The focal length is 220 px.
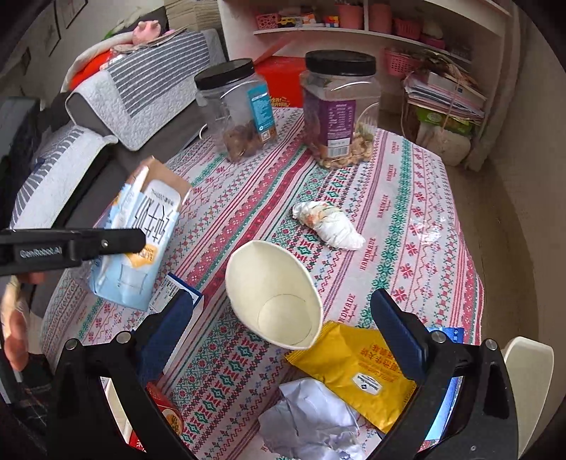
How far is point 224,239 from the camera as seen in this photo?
0.871 ft

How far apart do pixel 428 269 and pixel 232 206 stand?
0.264 m

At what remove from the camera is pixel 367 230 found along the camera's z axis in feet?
0.813

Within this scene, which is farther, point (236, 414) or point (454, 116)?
point (454, 116)

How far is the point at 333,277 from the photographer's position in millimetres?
223

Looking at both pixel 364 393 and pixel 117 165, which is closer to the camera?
pixel 364 393

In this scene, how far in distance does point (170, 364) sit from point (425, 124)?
0.956m

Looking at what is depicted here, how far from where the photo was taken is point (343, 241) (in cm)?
22.8

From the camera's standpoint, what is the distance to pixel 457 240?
8.61 inches

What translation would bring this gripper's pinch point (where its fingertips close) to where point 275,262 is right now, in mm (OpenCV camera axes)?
(-7, -13, 28)

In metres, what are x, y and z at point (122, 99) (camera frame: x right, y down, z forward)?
(-0.510, -0.416, 0.455)

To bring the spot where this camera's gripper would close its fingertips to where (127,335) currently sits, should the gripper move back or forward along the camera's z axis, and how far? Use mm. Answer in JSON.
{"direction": "back", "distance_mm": 66}

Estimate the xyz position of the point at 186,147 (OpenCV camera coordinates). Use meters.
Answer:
(-0.428, -0.373, 0.852)

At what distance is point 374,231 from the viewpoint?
0.800 ft

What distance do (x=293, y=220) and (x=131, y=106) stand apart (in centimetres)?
68.7

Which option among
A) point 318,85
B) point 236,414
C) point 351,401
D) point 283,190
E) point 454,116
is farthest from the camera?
point 454,116

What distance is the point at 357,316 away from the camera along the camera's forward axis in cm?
19.4

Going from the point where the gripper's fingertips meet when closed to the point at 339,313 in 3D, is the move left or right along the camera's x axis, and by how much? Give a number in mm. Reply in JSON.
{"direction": "right", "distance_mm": 54}

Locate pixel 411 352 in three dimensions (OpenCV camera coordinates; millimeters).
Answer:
(49, 47, 63)

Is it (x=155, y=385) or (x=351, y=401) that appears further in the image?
(x=155, y=385)

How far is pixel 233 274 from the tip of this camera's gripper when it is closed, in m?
0.042

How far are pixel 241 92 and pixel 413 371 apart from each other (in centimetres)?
33.9

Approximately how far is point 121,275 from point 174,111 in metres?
0.811

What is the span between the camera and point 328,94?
22.0 centimetres

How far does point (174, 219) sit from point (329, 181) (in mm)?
210

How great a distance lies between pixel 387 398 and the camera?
0.109m

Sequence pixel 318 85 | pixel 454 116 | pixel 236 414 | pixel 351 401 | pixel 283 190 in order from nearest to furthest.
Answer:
pixel 351 401 → pixel 236 414 → pixel 318 85 → pixel 283 190 → pixel 454 116
